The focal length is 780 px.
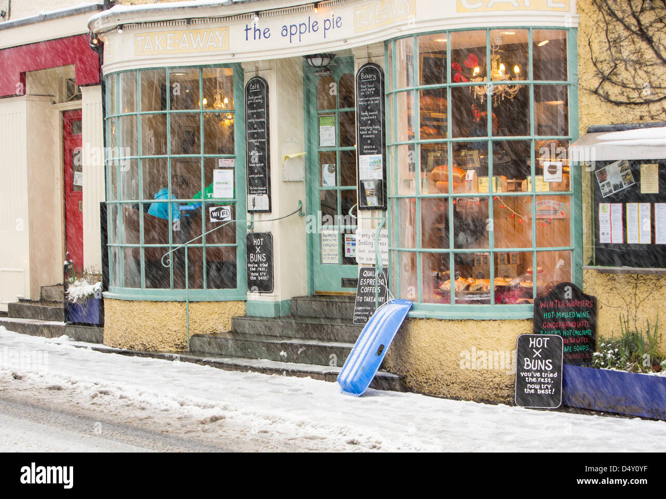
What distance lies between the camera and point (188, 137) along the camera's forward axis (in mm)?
10791

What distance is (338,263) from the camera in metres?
10.5

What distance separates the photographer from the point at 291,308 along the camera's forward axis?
10587 mm

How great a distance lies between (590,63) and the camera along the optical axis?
8193 millimetres

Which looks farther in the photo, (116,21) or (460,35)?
(116,21)

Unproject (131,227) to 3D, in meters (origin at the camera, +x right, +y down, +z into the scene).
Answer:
(-2.83, -0.31, 11.03)

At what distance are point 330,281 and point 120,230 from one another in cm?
310

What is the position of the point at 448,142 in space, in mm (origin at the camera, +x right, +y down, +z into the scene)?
(1241, -1149, 8374)

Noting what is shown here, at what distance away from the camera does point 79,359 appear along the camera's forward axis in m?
10.7

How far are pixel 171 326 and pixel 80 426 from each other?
3.51 meters

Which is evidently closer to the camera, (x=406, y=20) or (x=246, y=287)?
(x=406, y=20)

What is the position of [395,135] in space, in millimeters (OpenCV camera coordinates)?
(701, -1288, 8827)

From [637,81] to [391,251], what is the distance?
3.16 meters

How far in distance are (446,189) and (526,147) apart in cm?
94

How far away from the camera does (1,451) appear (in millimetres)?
6401

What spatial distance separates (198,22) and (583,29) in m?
5.08

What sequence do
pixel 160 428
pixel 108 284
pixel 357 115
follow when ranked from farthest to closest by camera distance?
pixel 108 284 > pixel 357 115 > pixel 160 428

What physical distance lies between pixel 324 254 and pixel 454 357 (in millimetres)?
2952

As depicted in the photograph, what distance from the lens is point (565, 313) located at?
8138mm

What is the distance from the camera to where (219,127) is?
10814mm

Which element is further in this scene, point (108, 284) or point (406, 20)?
point (108, 284)

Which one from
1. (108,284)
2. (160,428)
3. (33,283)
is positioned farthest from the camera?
(33,283)

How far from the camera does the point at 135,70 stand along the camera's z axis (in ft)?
35.8
